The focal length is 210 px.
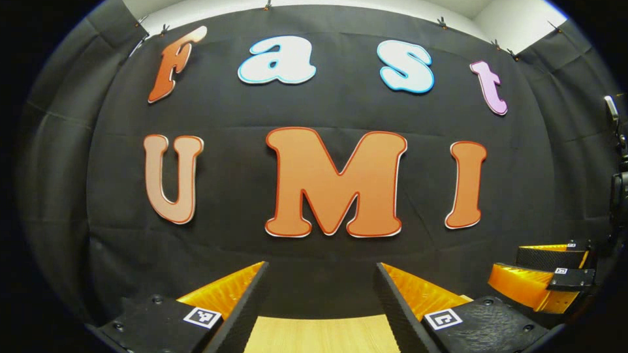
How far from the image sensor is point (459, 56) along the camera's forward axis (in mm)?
474

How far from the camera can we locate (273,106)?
1.685 ft

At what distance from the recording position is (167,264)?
0.513 m

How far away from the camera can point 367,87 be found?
50.6 centimetres

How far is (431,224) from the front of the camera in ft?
1.598

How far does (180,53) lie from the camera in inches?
19.31

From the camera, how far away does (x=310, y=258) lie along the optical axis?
0.521 metres

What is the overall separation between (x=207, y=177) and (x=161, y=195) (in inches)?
7.28

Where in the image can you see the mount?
(621, 186)

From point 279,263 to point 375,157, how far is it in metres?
0.408

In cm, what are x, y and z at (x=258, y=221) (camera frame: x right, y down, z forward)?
(-14.2, 13.1, 51.1)

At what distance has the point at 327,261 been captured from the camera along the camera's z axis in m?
0.523

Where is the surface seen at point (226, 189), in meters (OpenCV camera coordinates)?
(-0.225, 0.038, 0.504)

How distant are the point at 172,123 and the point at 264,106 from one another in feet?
0.968

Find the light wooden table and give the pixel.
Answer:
(312, 336)

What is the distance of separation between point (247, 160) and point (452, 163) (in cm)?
54.6
